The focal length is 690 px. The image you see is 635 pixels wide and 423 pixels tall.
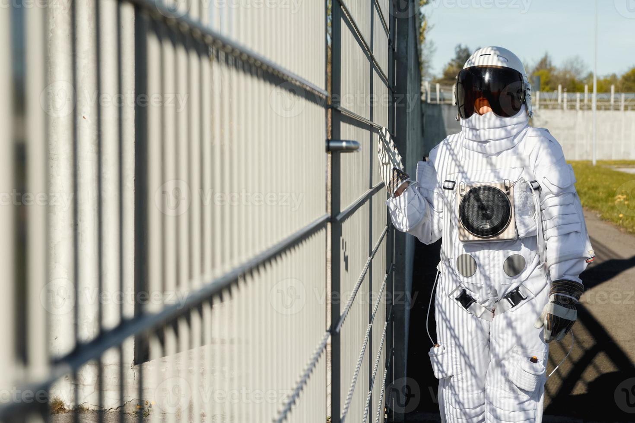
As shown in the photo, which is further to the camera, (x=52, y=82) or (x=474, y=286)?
(x=474, y=286)

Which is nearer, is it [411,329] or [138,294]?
[138,294]

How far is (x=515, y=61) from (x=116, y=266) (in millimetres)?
3158

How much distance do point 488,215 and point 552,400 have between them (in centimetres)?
234

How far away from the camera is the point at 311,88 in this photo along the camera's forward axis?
163cm

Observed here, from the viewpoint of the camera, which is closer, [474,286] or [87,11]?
[87,11]

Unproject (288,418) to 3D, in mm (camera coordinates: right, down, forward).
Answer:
(-56, 406, 1356)

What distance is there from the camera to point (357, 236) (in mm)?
2602

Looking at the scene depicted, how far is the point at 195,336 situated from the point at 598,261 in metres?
11.0

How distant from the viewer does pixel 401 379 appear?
500 cm

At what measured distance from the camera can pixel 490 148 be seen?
340 centimetres

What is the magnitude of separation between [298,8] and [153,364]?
978 mm

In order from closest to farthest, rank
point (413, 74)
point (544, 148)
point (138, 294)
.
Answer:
1. point (138, 294)
2. point (544, 148)
3. point (413, 74)

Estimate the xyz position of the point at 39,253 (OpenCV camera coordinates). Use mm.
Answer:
(-214, 32, 530)

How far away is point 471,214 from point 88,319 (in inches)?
114

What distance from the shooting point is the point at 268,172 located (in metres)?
1.23

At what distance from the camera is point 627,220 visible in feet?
49.0

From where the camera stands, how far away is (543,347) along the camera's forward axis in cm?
336

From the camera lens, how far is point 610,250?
1191 centimetres

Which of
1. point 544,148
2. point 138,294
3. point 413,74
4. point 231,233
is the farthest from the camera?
point 413,74

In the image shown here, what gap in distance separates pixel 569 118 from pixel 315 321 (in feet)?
167

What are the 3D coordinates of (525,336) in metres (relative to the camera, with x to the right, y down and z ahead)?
(1.01, 0.61, 3.35)

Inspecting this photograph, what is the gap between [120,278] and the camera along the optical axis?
0.67m
